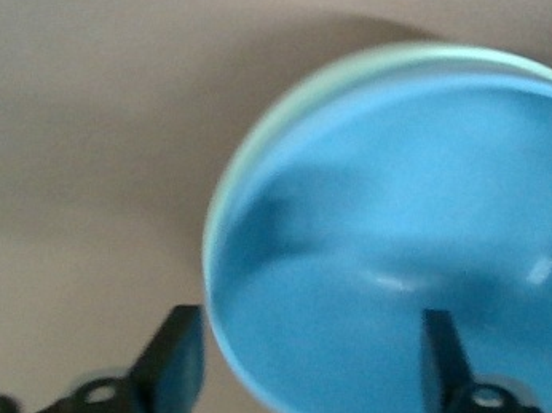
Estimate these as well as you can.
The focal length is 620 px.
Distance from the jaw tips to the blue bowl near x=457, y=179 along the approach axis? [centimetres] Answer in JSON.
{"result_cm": 6.7}
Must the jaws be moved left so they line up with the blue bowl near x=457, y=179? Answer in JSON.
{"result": false}
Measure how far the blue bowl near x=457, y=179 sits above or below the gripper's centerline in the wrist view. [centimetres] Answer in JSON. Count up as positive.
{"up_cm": 3.7}
